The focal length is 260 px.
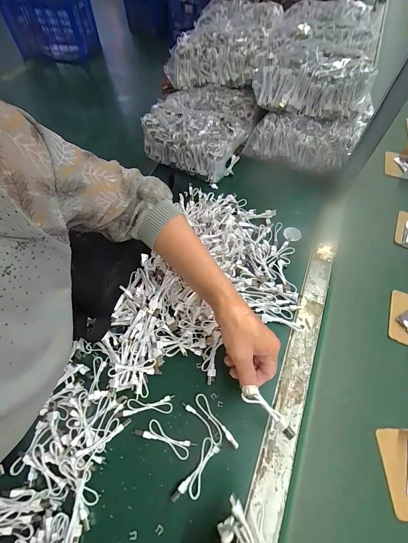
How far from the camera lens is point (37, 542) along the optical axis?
11.26 inches

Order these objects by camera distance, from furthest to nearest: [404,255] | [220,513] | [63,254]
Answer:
[404,255] → [220,513] → [63,254]

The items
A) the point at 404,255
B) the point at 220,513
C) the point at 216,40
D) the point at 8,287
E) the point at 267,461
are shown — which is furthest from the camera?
the point at 216,40

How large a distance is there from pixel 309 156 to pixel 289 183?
2.66 inches

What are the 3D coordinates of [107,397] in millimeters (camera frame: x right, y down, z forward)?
(-136, 177, 361)

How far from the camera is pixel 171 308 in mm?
416

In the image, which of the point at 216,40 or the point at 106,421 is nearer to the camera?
the point at 106,421

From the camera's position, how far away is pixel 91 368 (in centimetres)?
39.0

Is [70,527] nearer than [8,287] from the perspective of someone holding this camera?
No

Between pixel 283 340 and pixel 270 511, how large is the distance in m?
0.209

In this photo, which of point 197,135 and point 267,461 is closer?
point 267,461

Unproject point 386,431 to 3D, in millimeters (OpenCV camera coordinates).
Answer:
(249, 219, 350)

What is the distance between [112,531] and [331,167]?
28.16 inches

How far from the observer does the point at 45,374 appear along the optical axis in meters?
0.292

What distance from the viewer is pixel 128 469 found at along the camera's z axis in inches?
12.85

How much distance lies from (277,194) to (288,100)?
0.605 feet

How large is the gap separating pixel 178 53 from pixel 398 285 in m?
0.681

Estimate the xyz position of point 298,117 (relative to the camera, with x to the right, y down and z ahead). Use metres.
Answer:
(0.197, -0.323, 0.536)

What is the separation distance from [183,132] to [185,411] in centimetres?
51.7

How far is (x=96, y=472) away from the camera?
32.3 centimetres

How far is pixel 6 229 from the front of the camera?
0.691 ft

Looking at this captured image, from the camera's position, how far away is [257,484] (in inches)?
12.59

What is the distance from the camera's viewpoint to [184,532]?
294 mm
